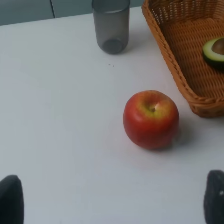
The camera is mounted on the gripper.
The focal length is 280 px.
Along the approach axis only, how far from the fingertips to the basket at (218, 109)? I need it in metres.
0.286 m
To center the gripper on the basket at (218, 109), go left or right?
Right
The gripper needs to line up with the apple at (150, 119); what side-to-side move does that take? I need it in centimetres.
Right by 6.2 cm
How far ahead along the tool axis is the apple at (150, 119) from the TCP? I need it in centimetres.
25.3 cm
